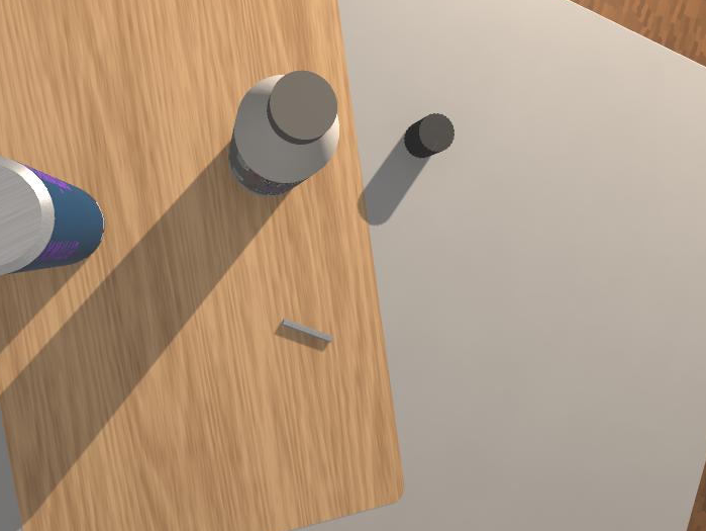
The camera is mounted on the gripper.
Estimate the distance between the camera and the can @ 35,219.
0.246 m
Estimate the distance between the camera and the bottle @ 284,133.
0.246 m
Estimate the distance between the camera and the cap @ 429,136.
0.399 m
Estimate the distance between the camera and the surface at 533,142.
0.454 m
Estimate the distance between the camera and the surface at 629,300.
0.483 m
